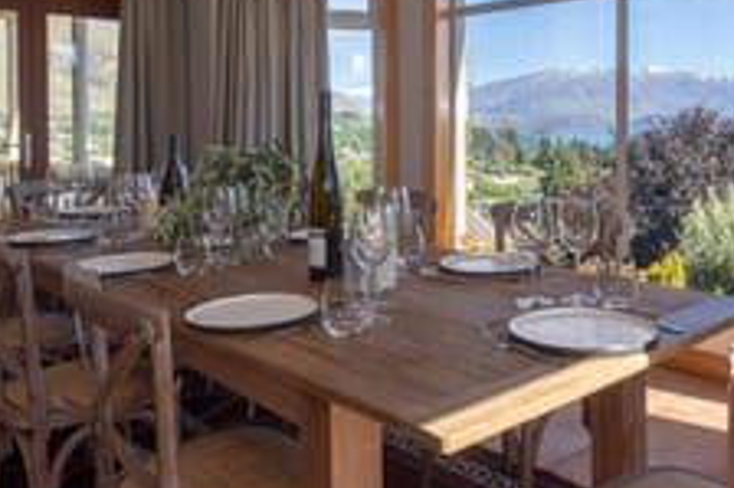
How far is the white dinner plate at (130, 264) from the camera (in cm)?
210.0
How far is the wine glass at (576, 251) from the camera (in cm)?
173.6
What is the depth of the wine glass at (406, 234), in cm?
216.4
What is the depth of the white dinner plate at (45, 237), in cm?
252.0
